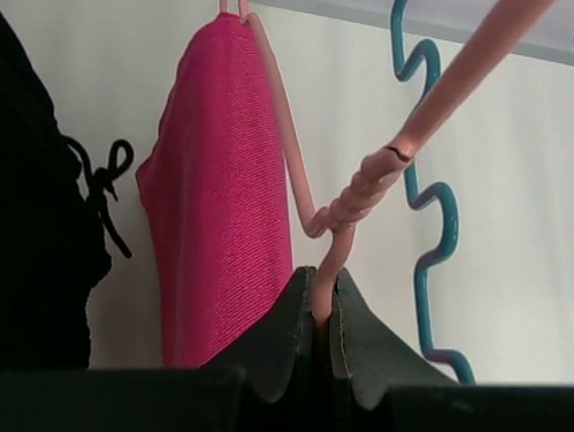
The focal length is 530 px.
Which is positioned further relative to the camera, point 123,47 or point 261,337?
point 123,47

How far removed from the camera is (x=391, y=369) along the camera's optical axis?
0.078m

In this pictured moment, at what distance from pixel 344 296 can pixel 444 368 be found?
0.416 metres

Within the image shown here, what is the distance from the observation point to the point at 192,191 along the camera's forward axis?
249mm

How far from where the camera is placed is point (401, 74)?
1.887ft

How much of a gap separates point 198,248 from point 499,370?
391 mm

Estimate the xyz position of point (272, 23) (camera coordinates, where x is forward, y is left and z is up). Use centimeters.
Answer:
(56.6, 1.6, 20.7)

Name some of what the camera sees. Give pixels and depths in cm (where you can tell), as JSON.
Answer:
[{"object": "trousers", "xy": [218, 199], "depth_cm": 24.2}, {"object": "hanger", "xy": [355, 199]}]

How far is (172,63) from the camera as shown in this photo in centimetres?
52.4

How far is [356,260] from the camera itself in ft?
1.660

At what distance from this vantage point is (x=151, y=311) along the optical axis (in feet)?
1.472

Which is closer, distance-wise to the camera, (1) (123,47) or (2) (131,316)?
(2) (131,316)

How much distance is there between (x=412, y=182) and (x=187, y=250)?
35.1 centimetres

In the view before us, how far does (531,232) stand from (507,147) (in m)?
0.102

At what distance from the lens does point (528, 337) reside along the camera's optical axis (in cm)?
52.3

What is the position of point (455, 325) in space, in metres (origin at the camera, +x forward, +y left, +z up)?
(0.509, -0.166, -0.107)

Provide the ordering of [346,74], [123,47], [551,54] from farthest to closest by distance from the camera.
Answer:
[551,54], [346,74], [123,47]

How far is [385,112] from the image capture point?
0.566 m
